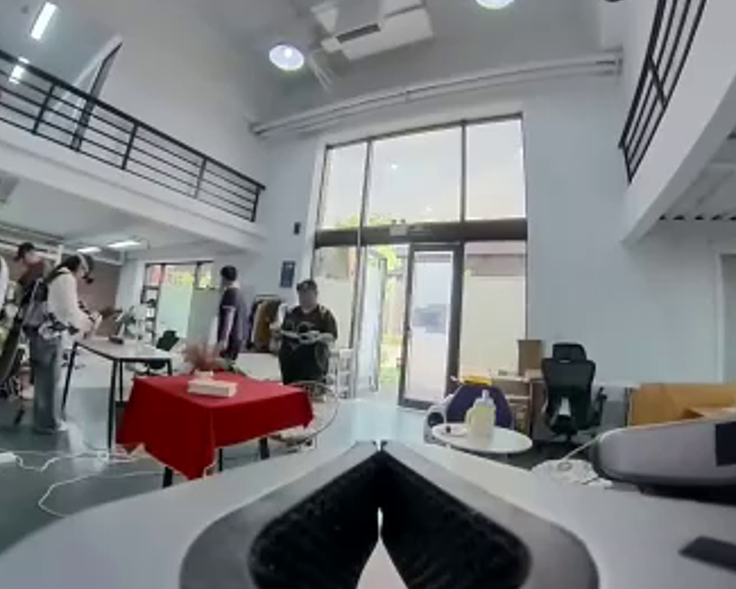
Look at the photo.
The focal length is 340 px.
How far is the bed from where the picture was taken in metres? Bed not visible
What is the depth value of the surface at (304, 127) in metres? 5.71 meters
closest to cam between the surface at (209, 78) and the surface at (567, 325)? The surface at (567, 325)
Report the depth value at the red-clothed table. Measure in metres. 1.38 meters
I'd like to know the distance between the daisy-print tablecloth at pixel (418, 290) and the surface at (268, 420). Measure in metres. No daisy-print tablecloth in view
